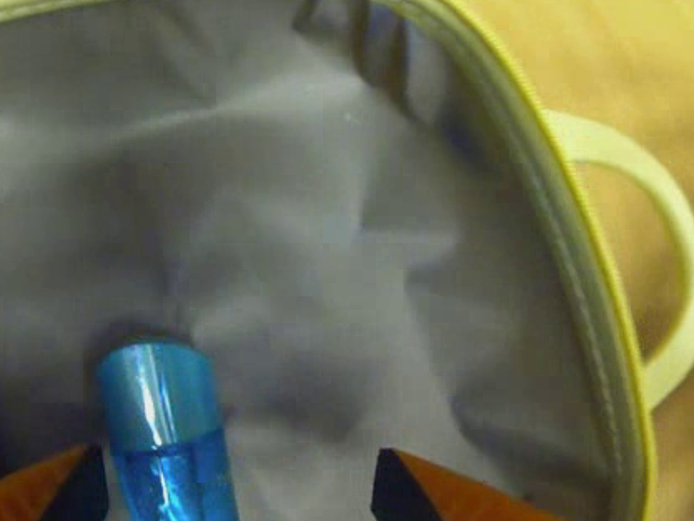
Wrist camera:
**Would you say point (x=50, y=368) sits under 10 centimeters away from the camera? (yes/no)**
no

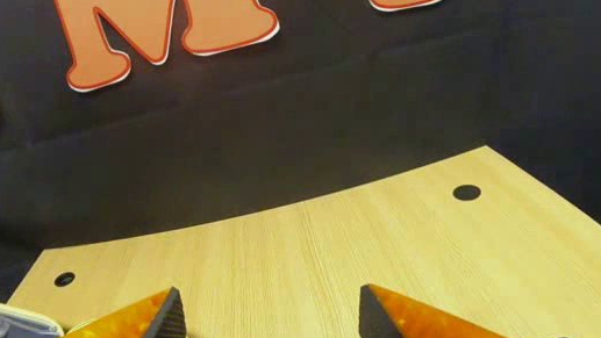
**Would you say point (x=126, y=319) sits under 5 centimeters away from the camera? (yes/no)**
no

